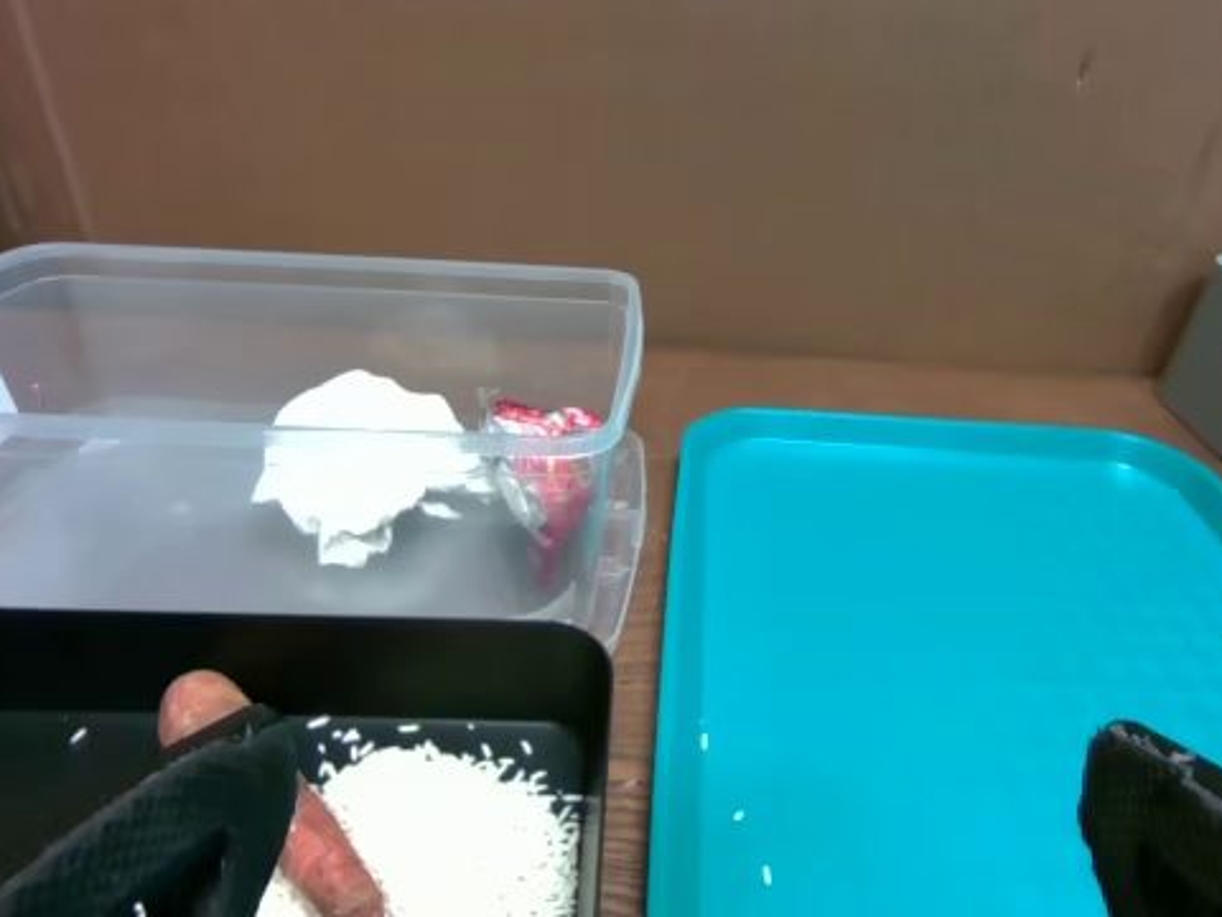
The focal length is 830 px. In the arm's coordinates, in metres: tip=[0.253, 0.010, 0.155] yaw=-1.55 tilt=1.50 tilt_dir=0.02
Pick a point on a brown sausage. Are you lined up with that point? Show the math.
Brown sausage: at (319, 862)
Spot straight below the gripper: below the image
Gap right in the image: about -0.094 m
Gap up in the image: about 0.077 m
Image right, in the arm's axes = (cos(yaw), sin(yaw)) = (cos(-1.55), sin(-1.55)) = (0.021, -1.000)
Image up, in the arm's axes = (-sin(yaw), cos(yaw)) = (1.000, 0.021)
Move = gap right * image right + gap up * image up = -0.094 * (0.021, -1.000) + 0.077 * (1.000, 0.021) = (0.075, 0.096) m
New position = tip + move = (0.253, 0.010) + (0.075, 0.096) = (0.328, 0.106) m
Distance to move = sqrt(0.075^2 + 0.096^2) = 0.122 m
Lined up (within 0.02 m)? 0.122 >= 0.02, so no
